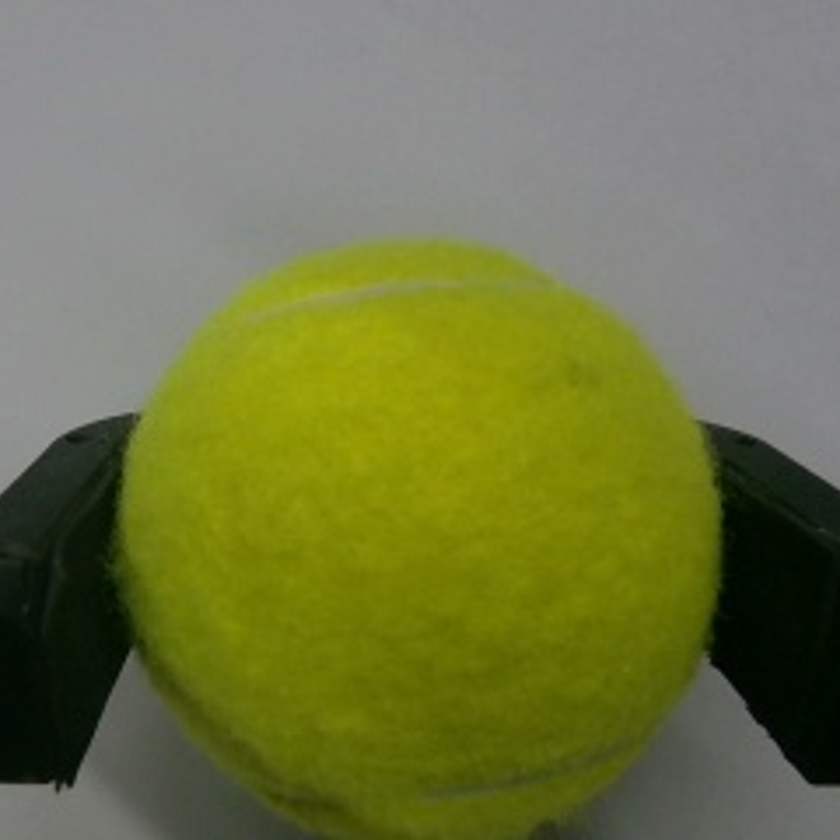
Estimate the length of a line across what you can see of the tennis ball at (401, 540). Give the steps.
Real size ≈ 5.7 cm
Opposite edges: (120, 540), (719, 540)
Size in the image = 719 − 120 = 599 px
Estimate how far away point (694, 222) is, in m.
0.149
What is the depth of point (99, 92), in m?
0.163
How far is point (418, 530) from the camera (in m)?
0.062
